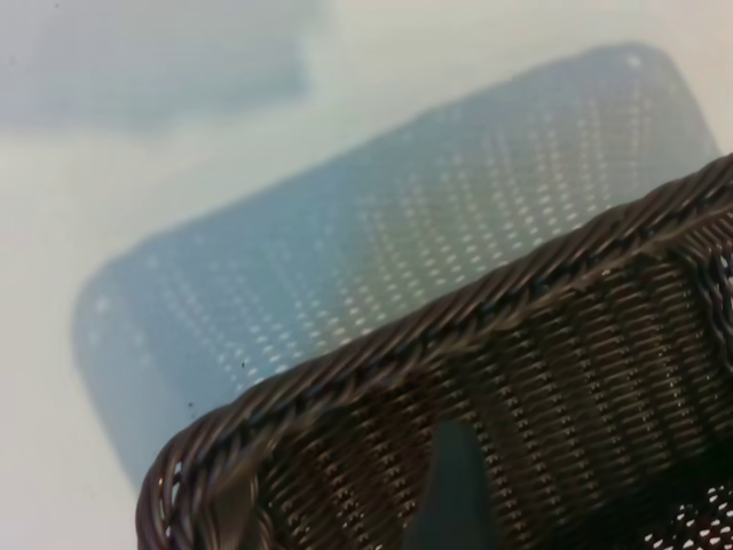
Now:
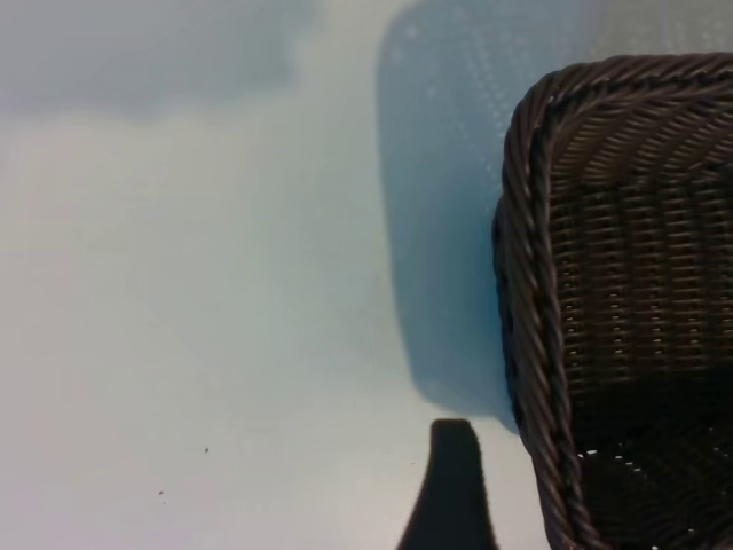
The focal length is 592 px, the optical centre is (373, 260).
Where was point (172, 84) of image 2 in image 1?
out of view
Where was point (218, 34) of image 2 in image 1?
out of view
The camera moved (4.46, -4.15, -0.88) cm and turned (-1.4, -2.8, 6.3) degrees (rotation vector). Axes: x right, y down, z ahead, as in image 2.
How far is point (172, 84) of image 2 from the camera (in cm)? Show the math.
Match in image 1: out of view, so can't triangulate
Depth by eye ≈ 31.6 cm
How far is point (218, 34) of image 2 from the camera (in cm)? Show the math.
Match in image 1: out of view, so can't triangulate
Depth by eye ≈ 32.3 cm
